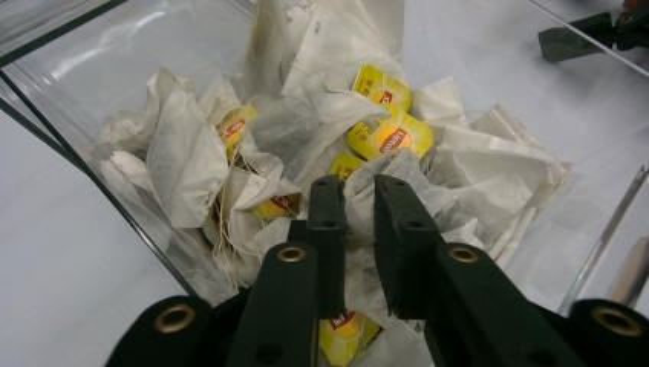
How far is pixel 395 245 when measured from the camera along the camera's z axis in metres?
0.08

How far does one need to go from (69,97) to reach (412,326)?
23.5 centimetres

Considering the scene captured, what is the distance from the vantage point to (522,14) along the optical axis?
269 mm

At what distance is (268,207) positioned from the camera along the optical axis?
0.449 feet

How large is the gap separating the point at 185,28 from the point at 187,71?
4.1 cm

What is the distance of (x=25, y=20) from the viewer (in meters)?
0.23

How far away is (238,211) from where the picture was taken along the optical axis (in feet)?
0.40

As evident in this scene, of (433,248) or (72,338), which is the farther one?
(72,338)

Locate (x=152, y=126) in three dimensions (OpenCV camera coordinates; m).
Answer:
(-0.074, -0.025, 0.143)

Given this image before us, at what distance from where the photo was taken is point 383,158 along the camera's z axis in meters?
0.12

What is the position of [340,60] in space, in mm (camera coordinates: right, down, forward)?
(7, -53, 143)

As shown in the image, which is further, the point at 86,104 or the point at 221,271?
the point at 86,104

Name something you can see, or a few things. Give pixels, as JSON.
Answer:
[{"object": "crumpled white tea bag", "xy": [368, 184]}]

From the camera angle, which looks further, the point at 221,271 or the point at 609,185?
the point at 609,185

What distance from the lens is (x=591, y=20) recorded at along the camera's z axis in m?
0.21

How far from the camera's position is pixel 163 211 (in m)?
0.14

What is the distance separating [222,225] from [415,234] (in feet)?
0.25

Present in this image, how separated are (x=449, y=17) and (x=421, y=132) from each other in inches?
6.74
